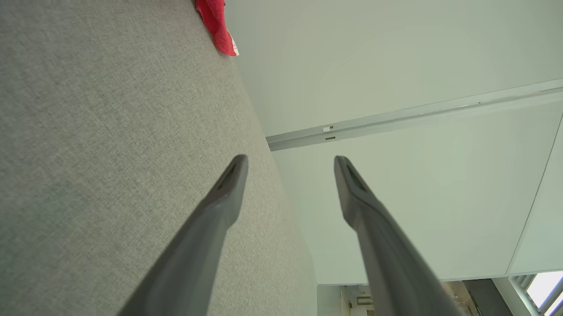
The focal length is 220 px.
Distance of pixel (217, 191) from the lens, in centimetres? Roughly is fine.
8cm.
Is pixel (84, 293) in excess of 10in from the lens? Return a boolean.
False
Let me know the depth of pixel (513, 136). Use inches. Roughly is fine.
26in.
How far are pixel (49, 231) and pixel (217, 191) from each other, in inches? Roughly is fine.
4in.
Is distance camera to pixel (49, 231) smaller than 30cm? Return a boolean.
True
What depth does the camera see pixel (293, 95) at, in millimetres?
704mm.
